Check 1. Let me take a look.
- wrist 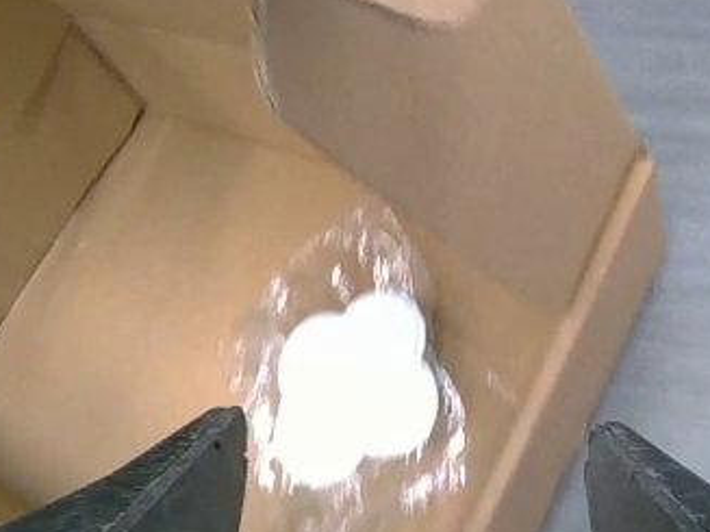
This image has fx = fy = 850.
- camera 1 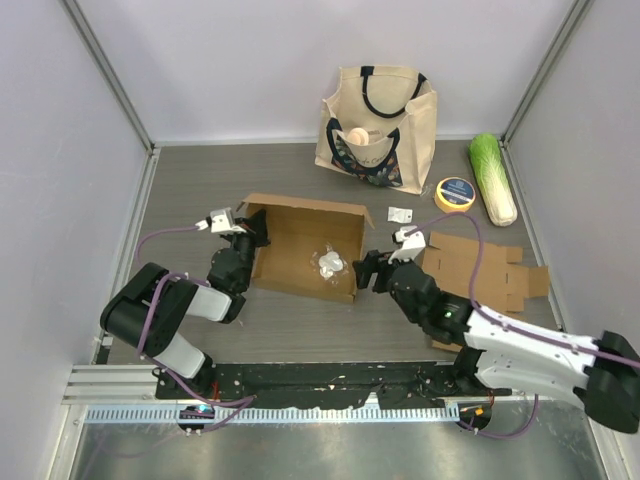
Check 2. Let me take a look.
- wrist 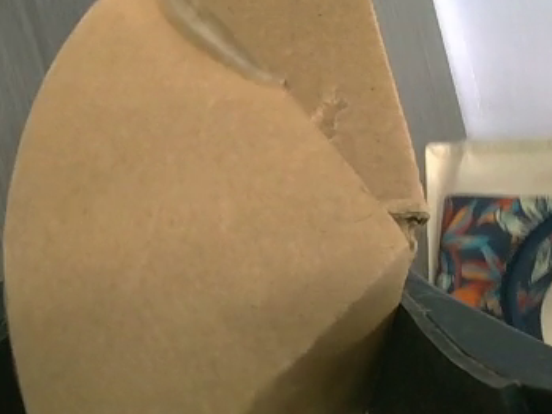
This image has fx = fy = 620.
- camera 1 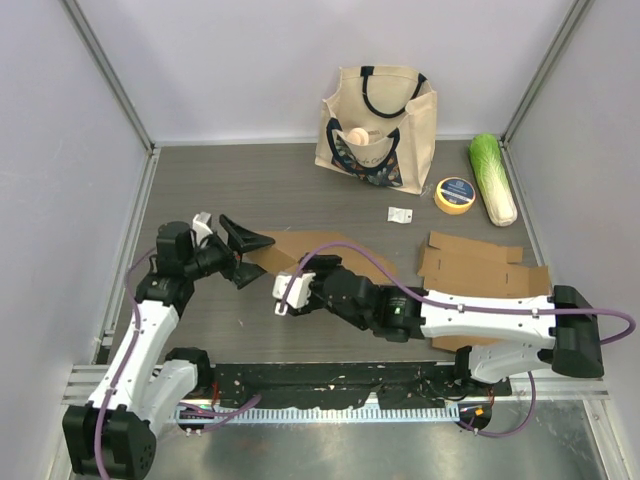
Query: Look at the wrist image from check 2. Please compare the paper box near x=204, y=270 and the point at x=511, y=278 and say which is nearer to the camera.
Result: The paper box near x=204, y=270 is closer to the camera.
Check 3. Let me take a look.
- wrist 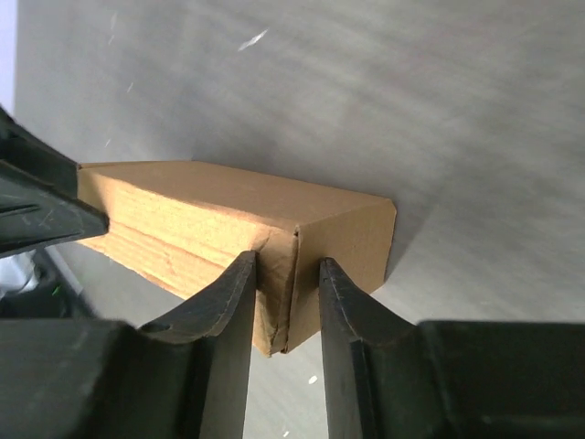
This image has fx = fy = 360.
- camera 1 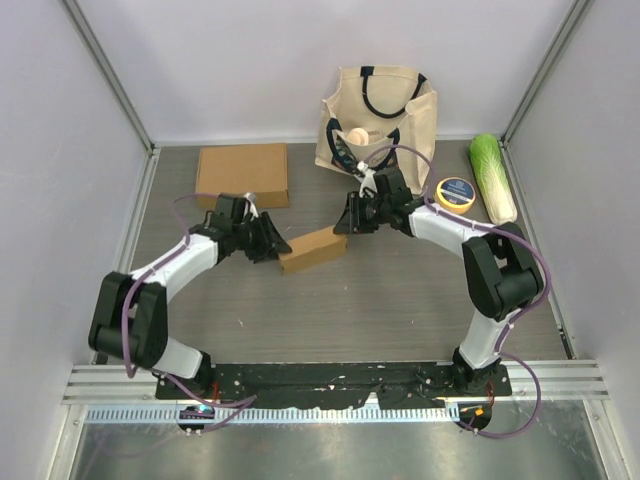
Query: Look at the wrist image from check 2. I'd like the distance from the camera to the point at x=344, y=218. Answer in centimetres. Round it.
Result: Maybe 9 cm.
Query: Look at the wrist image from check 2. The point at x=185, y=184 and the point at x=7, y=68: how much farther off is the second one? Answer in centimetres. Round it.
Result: Roughly 23 cm.
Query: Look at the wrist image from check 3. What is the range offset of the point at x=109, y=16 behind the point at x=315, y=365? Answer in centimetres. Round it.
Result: The point at x=109, y=16 is farther by 9 cm.
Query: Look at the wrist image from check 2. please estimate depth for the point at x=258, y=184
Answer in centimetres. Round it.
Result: About 10 cm.
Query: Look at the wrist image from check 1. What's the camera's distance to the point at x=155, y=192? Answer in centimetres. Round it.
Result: About 39 cm.
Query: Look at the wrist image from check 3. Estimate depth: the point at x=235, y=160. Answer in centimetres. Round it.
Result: Looks like 27 cm.
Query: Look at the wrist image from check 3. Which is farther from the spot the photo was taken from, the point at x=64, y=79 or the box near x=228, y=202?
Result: The point at x=64, y=79 lies farther out.
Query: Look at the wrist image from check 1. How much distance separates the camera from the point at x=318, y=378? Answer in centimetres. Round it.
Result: Around 30 cm.
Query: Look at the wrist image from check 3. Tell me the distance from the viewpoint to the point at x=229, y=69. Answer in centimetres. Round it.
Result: Somewhere near 26 cm.
